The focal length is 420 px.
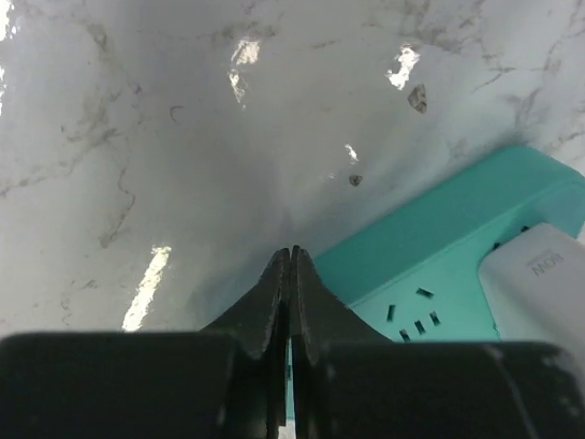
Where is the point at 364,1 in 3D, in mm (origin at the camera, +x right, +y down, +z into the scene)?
(19, -58, 109)

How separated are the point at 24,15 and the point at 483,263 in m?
0.15

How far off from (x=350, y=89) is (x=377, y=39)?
1.6 centimetres

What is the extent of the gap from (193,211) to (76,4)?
0.211 ft

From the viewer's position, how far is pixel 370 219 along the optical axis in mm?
162

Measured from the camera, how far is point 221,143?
12.1 centimetres

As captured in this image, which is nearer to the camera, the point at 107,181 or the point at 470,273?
the point at 107,181

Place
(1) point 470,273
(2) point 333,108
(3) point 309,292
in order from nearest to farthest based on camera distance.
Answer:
(3) point 309,292 → (2) point 333,108 → (1) point 470,273

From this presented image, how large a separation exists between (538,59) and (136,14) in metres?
0.13

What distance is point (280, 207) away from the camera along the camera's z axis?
5.65 inches

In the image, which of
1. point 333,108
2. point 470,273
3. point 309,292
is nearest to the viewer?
point 309,292

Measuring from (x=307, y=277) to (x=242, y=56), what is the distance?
60 millimetres

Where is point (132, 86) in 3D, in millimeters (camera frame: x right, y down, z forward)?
(-40, -33, 104)

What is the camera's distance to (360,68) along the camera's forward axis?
121 millimetres

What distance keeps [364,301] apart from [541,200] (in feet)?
0.22

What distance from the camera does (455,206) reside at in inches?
5.85

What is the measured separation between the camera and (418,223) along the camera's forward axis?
152mm

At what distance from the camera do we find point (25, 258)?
124mm

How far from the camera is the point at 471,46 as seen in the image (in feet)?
0.42

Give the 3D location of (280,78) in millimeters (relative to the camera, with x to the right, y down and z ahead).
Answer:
(-3, -39, 115)

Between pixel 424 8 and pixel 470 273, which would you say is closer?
pixel 424 8

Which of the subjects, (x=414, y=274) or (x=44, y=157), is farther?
(x=414, y=274)

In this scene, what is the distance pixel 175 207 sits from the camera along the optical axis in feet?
0.43
